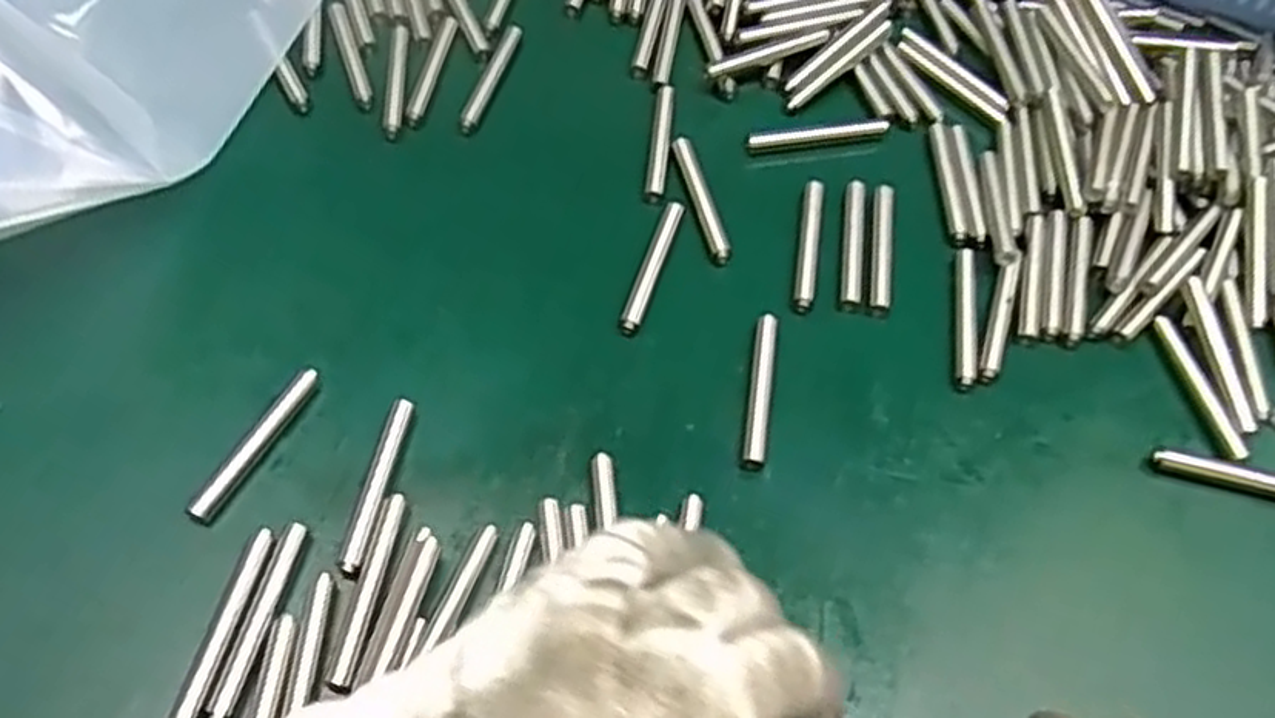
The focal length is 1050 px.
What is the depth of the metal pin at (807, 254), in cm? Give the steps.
Endpoints: (815, 179), (801, 312)
Physical size ≈ 4.9 cm
Apparent size = sqrt((815 - 801)^2 + (312 - 179)^2) = 134 px
Depth = focal length * physical size / apparent size = 1050 * 4.9 / 134 = 38.4 cm
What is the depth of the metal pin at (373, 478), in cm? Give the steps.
Endpoints: (405, 399), (346, 575)
Physical size ≈ 5.8 cm
Apparent size = sqrt((405 - 346)^2 + (575 - 399)^2) = 186 px
Depth = focal length * physical size / apparent size = 1050 * 5.8 / 186 = 32.7 cm
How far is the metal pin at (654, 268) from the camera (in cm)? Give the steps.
Endpoints: (676, 201), (625, 335)
Physical size ≈ 5.2 cm
Apparent size = sqrt((676 - 625)^2 + (335 - 201)^2) = 143 px
Depth = focal length * physical size / apparent size = 1050 * 5.2 / 143 = 38.2 cm
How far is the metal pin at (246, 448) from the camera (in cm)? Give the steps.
Endpoints: (314, 369), (194, 520)
Physical size ≈ 6.1 cm
Apparent size = sqrt((314 - 194)^2 + (520 - 369)^2) = 193 px
Depth = focal length * physical size / apparent size = 1050 * 6.1 / 193 = 33.2 cm
